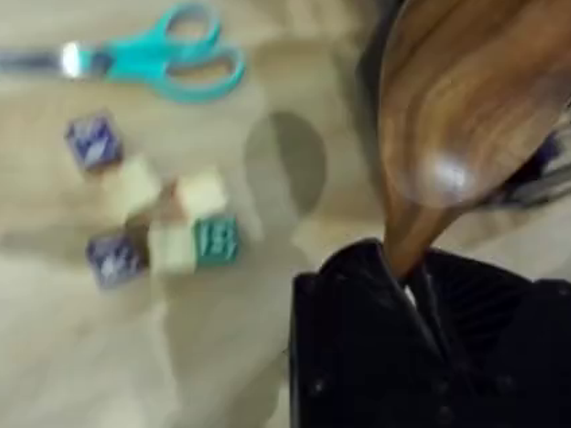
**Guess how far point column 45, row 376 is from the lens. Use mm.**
It's roughly 322 mm from the lens.

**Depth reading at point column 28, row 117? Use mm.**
I'd say 352 mm.

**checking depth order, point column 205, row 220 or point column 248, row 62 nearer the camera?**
Point column 205, row 220 is the nearer one.

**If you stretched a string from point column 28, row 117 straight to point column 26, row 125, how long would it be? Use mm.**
I get 6 mm.

